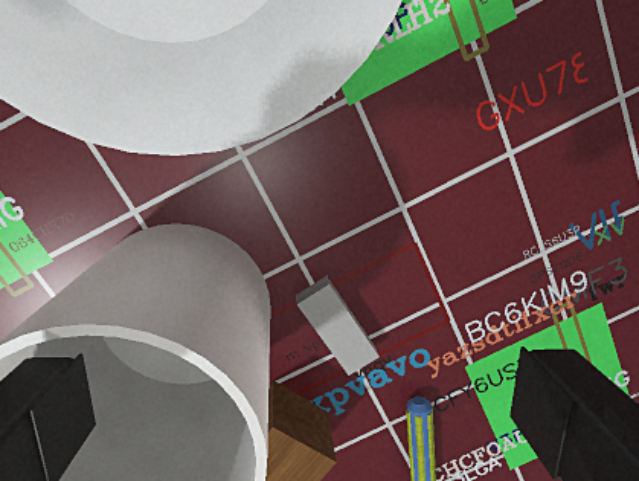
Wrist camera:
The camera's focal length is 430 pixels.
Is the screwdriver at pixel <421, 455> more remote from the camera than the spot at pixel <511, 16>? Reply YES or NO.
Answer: YES
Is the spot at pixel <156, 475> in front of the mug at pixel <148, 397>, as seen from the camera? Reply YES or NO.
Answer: YES
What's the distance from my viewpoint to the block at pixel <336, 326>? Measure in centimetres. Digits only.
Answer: 21.0
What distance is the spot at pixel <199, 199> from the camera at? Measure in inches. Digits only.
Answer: 7.8
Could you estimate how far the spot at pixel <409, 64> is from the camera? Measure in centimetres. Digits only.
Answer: 19.2
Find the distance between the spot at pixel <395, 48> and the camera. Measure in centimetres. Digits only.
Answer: 18.9
